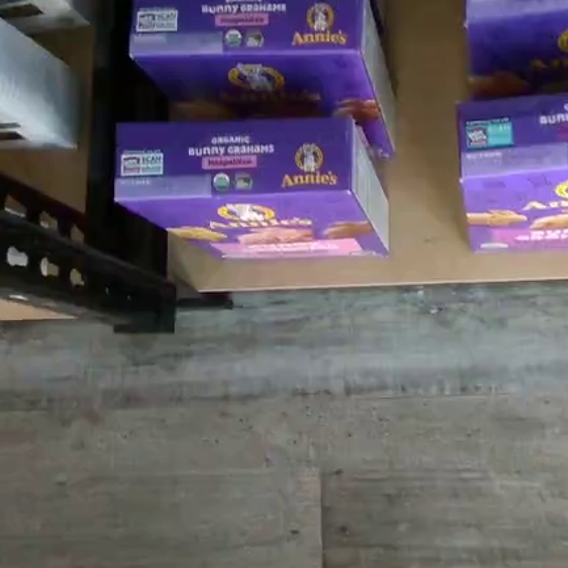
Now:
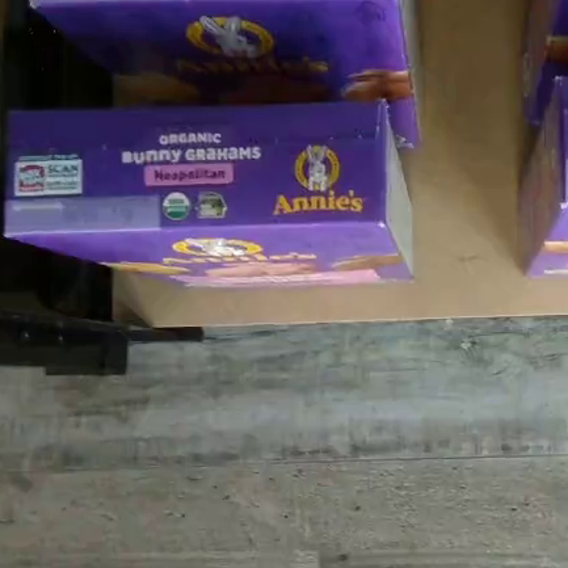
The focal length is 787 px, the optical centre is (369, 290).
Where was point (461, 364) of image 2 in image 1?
[430, 325]
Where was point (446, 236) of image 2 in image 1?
[414, 223]
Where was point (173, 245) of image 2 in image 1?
[218, 210]
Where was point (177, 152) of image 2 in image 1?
[222, 148]
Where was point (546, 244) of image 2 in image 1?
[468, 217]
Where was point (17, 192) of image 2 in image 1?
[122, 173]
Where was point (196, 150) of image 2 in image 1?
[234, 147]
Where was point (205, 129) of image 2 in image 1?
[239, 134]
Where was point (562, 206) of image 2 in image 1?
[460, 181]
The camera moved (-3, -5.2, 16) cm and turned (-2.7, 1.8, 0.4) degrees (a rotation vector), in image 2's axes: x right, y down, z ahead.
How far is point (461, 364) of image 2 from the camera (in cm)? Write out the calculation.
In image 1: (430, 325)
Lens distortion: small
Corrected for the turn = (430, 325) rotated by (2.7, -1.8, -0.4) degrees = (405, 288)
Parallax in y = 288 − 364 = -76 px
Pixels from centre = 288 − 290 = -2 px
Depth = (focal length × move down − pixels from centre × move ahead) / parallax = (787 × (-5.2) − (-2) × 16) / (-76) = (-4092.4 − (-32)) / (-76) = -4060.4 / (-76) = 53.4 cm
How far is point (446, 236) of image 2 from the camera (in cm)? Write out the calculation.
In image 1: (414, 223)
Lens distortion: small
Corrected for the turn = (414, 223) rotated by (2.7, -1.8, -0.4) degrees = (389, 185)
Parallax in x = 389 − 446 = -57 px
Pixels from centre = 389 − 369 = 20 px
Depth = (focal length × move right − pixels from centre × move ahead) / parallax = (787 × (-3) − 20 × 16) / (-57) = (-2361 − 320) / (-57) = -2681 / (-57) = 47.0 cm
